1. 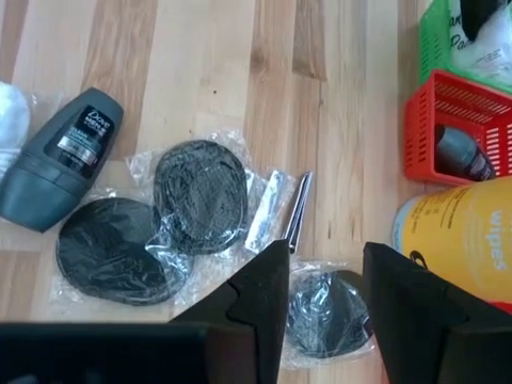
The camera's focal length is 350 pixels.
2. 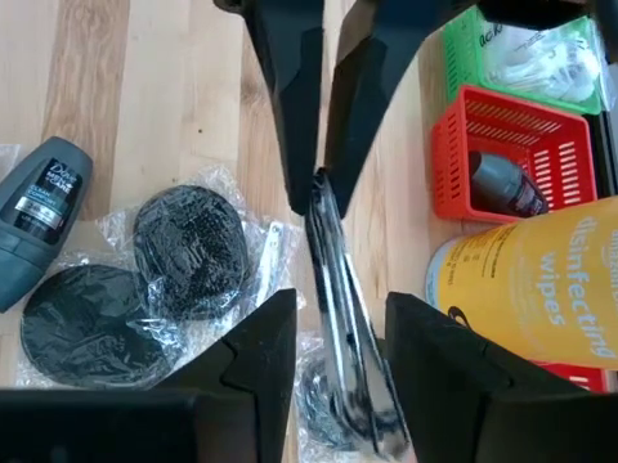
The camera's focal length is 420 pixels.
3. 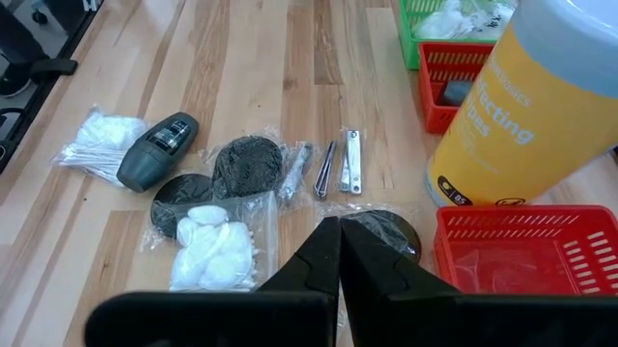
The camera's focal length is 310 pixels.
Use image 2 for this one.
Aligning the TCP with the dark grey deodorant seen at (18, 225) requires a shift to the left.
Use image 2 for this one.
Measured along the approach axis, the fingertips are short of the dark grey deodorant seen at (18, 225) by 0.119m.
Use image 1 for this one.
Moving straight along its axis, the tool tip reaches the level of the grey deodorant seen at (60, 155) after 0.123m.
